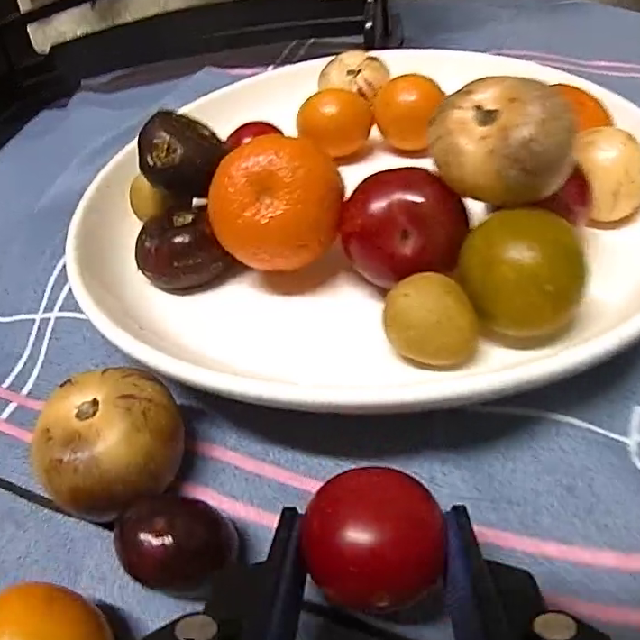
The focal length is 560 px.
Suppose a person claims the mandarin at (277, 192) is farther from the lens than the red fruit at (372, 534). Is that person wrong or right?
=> right
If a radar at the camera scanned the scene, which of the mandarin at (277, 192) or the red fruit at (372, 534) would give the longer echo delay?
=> the mandarin
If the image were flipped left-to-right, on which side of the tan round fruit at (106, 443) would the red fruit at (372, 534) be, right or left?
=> left
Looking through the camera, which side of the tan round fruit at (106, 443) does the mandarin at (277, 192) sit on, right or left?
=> right
